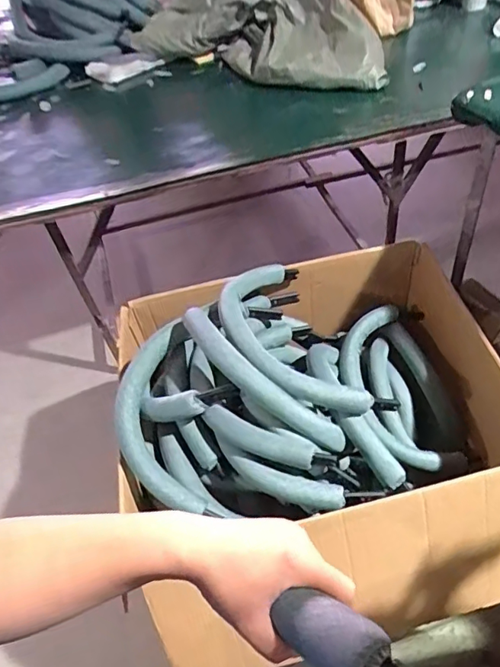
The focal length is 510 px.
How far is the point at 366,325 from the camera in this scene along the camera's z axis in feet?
3.91

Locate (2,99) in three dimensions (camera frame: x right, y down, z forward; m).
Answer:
(-0.672, -0.634, 1.503)

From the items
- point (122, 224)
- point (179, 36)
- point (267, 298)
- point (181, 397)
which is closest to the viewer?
point (181, 397)

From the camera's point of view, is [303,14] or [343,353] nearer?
[343,353]

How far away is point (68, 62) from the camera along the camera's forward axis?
151.6 cm

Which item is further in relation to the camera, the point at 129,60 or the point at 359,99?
the point at 129,60

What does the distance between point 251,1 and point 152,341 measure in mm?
996

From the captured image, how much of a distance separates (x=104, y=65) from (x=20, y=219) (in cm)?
59.7

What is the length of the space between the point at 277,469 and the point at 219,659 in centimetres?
34.7

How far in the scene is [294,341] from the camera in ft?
3.79

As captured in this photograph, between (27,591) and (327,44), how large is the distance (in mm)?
1470

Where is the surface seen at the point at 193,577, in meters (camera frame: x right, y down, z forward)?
(-0.040, 0.176, 0.360)

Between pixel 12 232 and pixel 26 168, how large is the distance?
689mm

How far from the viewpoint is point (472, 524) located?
0.83 metres

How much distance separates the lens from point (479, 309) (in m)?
1.19

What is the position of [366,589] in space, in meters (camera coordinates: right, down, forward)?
(0.205, 0.449, 0.856)

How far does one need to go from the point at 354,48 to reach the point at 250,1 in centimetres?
30.0

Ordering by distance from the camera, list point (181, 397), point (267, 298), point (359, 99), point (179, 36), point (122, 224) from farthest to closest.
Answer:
1. point (122, 224)
2. point (179, 36)
3. point (359, 99)
4. point (267, 298)
5. point (181, 397)

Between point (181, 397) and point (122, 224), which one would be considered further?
point (122, 224)

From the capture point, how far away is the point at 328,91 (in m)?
1.32

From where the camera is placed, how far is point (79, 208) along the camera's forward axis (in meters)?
1.24

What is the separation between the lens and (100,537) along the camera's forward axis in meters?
0.38

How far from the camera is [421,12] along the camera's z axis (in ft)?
5.34
